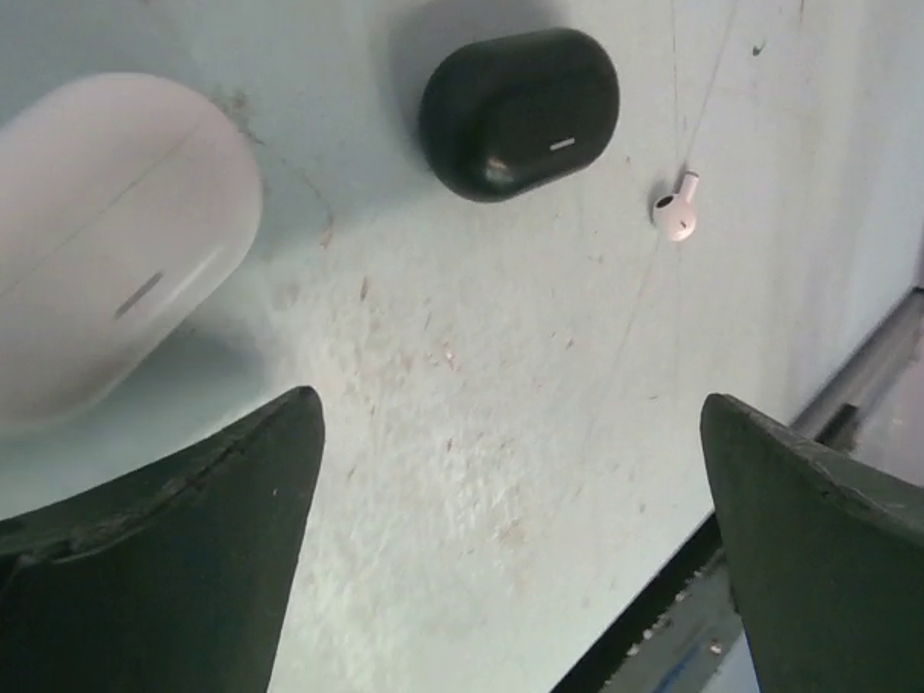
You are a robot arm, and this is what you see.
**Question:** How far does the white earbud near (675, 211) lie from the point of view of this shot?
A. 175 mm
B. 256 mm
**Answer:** B.

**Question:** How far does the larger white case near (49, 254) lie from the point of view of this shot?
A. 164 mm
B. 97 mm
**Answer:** B.

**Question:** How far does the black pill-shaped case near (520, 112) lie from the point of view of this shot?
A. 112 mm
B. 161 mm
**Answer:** B.

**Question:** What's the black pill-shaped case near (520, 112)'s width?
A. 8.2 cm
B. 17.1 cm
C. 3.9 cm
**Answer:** C.

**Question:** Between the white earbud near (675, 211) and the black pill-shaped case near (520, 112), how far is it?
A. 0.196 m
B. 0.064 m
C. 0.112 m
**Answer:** C.

